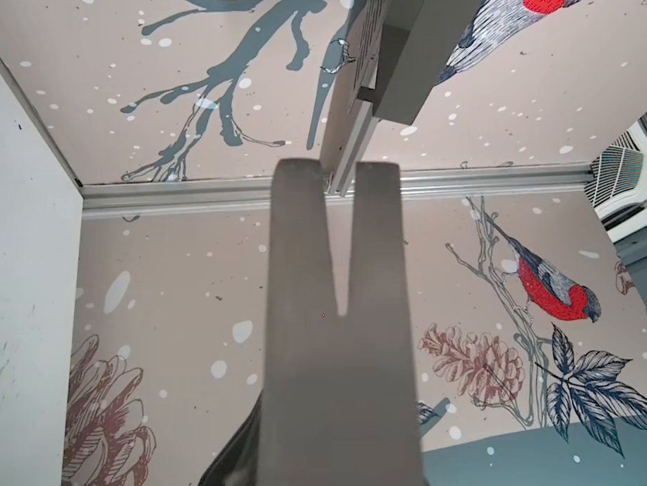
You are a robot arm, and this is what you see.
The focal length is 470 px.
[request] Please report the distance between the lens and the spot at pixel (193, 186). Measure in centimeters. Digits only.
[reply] 81.3
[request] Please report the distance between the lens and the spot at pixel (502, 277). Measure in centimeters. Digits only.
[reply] 84.6
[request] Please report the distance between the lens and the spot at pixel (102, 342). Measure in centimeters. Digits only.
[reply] 73.6
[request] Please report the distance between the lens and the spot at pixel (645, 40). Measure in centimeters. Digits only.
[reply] 64.6
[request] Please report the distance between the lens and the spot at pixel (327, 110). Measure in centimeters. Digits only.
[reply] 68.8
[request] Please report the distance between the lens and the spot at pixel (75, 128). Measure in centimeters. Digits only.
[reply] 64.5
